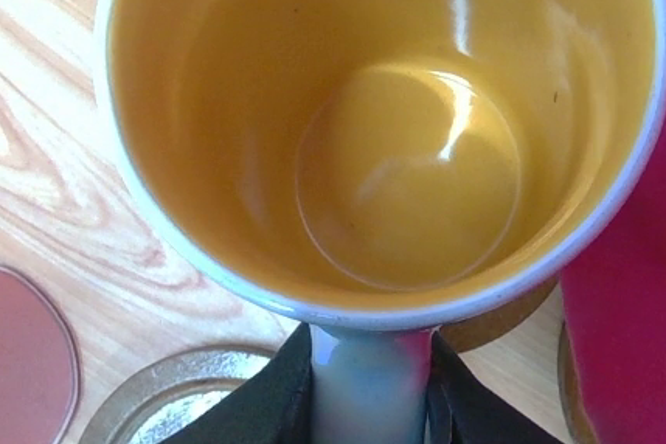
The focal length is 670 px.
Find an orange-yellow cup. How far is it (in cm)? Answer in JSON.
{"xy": [385, 41], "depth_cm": 14.6}
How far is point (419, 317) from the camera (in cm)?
8.9
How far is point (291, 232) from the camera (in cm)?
14.6
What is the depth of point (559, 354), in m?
0.219
